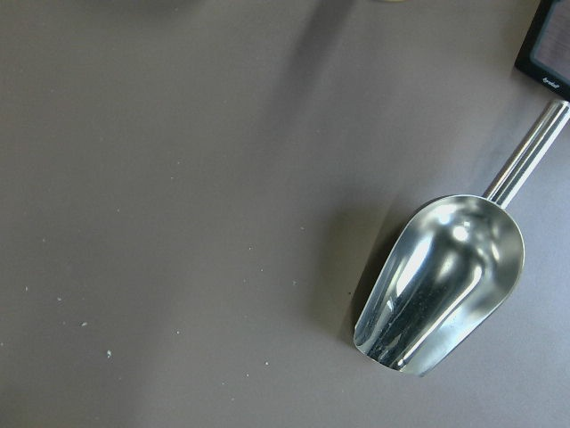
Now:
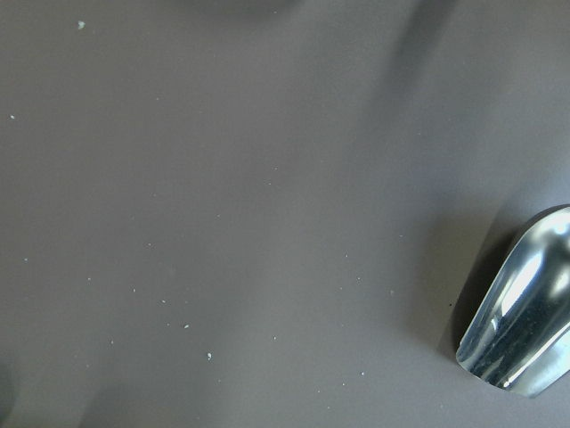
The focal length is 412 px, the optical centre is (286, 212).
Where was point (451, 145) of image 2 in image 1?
[347, 142]
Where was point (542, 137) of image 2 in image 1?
[429, 136]
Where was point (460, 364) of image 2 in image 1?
[358, 348]
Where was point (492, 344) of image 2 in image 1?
[387, 328]
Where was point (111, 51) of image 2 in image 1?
[3, 40]
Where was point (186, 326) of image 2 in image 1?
[83, 324]
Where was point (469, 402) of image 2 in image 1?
[369, 385]
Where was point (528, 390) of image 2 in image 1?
[420, 370]
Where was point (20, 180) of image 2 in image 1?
out of view
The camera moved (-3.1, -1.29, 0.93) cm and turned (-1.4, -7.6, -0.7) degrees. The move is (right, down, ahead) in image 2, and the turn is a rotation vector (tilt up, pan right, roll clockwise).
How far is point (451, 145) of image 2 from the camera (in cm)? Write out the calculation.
Match in image 1: (347, 142)
Lens distortion: small
Corrected for the turn = (347, 142) rotated by (1.4, 7.6, 0.7) degrees = (406, 130)
Parallax in x = 406 - 451 = -45 px
Pixels from centre = 406 - 286 = 120 px
Depth = (focal length * move right - pixels from centre * move ahead) / parallax = (412 * (-3.1) - 120 * 0.93) / (-45) = (-1277.2 - 111.6) / (-45) = -1388.8 / (-45) = 30.9 cm
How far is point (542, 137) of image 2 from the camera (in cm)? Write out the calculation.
Match in image 1: (429, 136)
Lens distortion: small
Corrected for the turn = (429, 136) rotated by (1.4, 7.6, 0.7) degrees = (496, 123)
Parallax in x = 496 - 542 = -46 px
Pixels from centre = 496 - 286 = 210 px
Depth = (focal length * move right - pixels from centre * move ahead) / parallax = (412 * (-3.1) - 210 * 0.93) / (-46) = (-1277.2 - 195.3) / (-46) = -1472.5 / (-46) = 32.0 cm
